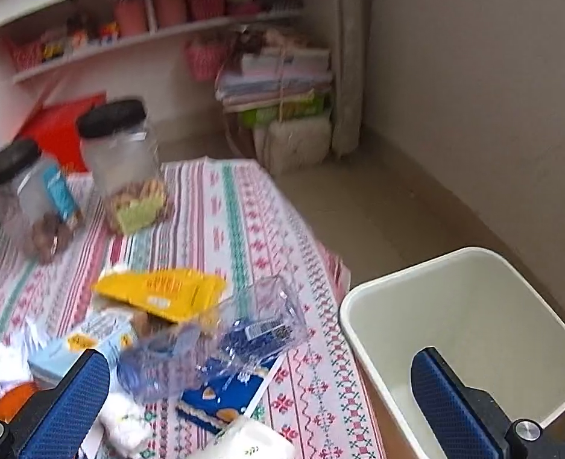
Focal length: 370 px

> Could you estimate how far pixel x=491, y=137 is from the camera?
67.7 cm
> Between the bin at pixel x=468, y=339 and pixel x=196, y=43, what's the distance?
120.8 cm
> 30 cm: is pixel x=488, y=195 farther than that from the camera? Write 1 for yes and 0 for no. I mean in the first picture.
1
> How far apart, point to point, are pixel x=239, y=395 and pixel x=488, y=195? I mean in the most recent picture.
70.3 cm
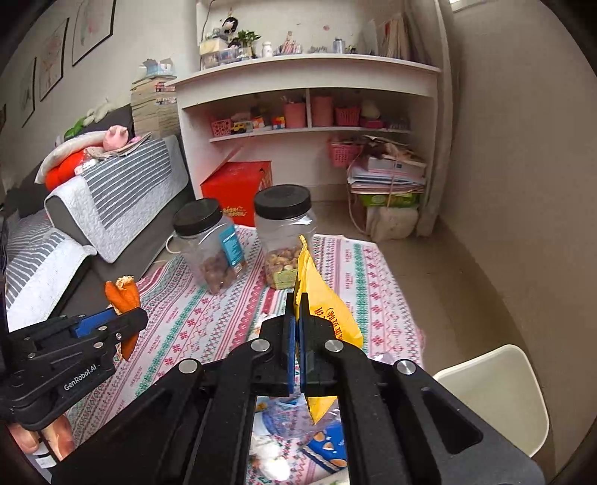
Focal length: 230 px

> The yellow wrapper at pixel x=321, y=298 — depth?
13.3 cm
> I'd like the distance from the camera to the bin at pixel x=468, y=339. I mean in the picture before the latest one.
49.3 cm
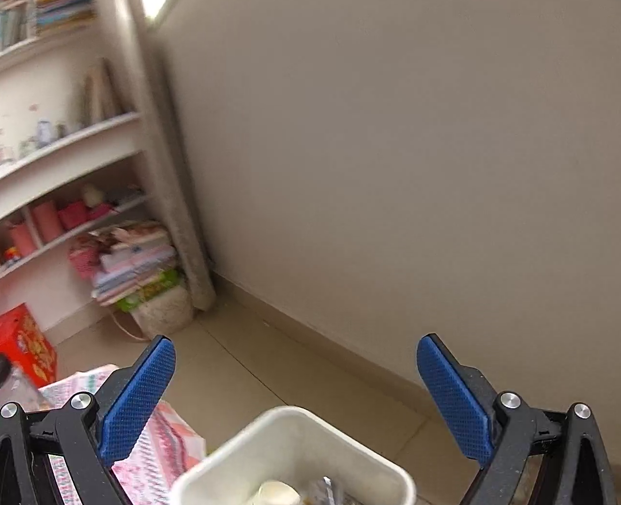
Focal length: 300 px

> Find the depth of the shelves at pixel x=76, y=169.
63.9 cm
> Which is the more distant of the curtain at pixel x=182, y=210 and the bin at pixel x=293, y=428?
The curtain
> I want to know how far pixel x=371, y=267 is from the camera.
52.0 cm
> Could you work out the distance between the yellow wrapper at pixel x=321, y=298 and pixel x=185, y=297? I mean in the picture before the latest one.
37.8 cm
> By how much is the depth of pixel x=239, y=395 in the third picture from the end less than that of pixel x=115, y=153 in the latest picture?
43.3 cm
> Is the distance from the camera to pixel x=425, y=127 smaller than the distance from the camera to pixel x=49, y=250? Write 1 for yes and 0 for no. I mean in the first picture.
0
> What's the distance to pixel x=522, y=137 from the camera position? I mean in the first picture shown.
59.1 cm
